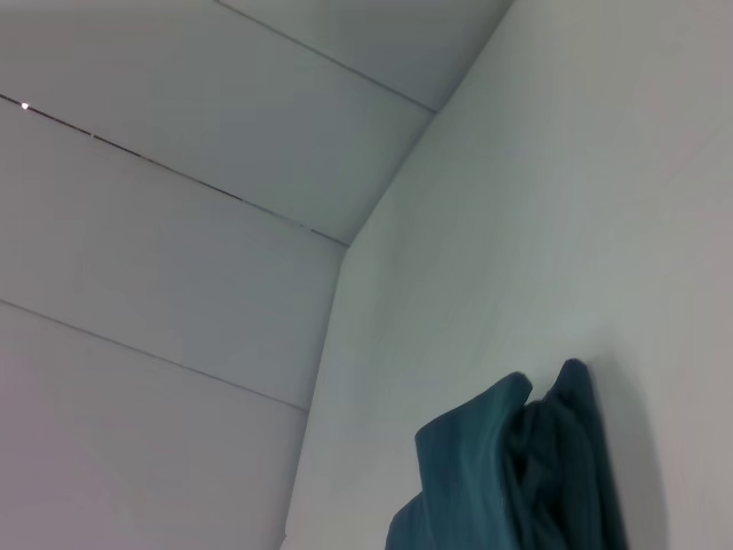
**The spot at pixel (522, 140): more than 400 millimeters from the lens or not?**
yes

**Judging from the image, how far is the spot at pixel (318, 424) from the spot at pixel (522, 140)? Use mm. A rough figure will do. Digits only.**
564

**How much distance separates the camera from the spot at pixel (233, 136)? Use mm. A rough figure will do. Digits only.**
1237

**What's the camera depth reading for the spot at pixel (141, 241)? Use mm. A rough figure will do. Digits only.**
1211

**Depth estimate for the spot at pixel (318, 424), please. Use mm. A rough figure will do. Digits only.**
1081

**Is the distance from the camera to the spot at pixel (234, 430) smaller than the distance from the camera to the spot at pixel (714, 167)?**
no

